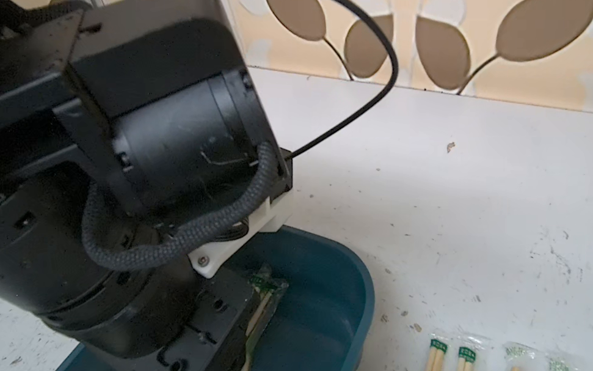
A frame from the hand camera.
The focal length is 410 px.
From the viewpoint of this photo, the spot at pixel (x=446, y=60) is 54.3 centimeters away.
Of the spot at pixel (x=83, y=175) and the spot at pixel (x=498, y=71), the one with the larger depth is the spot at pixel (x=498, y=71).
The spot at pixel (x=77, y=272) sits 14.6 centimeters from the camera.
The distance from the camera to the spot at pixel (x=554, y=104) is 50.6 centimeters.
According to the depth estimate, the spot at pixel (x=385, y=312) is 32.1 centimeters from the camera.
